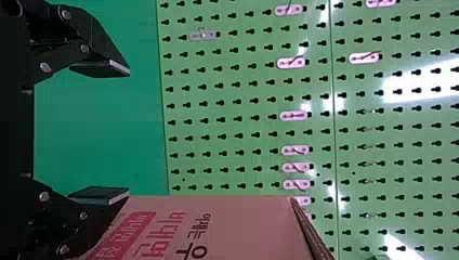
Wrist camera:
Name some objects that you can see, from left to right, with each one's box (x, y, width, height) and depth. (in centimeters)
1. green pegboard: [36, 0, 132, 195], 73.7 cm
2. green pegboard: [158, 0, 179, 250], 68.7 cm
3. pink pegboard hook: [277, 55, 29, 14], 66.5 cm
4. pink pegboard hook: [279, 110, 30, 11], 67.8 cm
5. pink pegboard hook: [281, 162, 31, 11], 69.0 cm
6. pink pegboard hook: [281, 145, 30, 11], 68.6 cm
7. pink pegboard hook: [283, 180, 28, 12], 69.0 cm
8. pink pegboard hook: [294, 196, 18, 11], 69.4 cm
9. green pegboard: [331, 0, 128, 260], 64.1 cm
10. pink pegboard hook: [349, 51, 32, 14], 64.7 cm
11. metal pegboard hook: [363, 212, 16, 7], 67.7 cm

